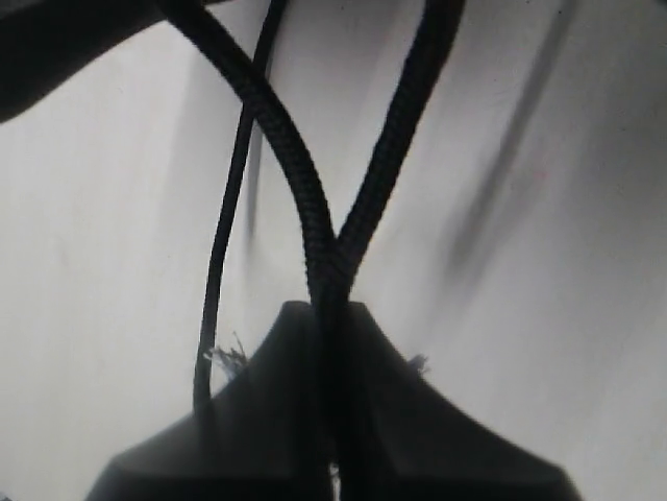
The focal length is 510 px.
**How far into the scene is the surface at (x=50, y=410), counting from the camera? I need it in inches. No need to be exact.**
17 in

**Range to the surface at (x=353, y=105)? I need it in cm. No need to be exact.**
26 cm

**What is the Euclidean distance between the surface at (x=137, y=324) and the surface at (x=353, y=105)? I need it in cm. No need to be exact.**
22 cm

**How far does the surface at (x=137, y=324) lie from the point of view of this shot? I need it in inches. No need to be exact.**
14 in

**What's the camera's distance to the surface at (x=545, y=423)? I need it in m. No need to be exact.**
0.25 m

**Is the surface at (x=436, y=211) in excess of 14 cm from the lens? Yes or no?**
yes

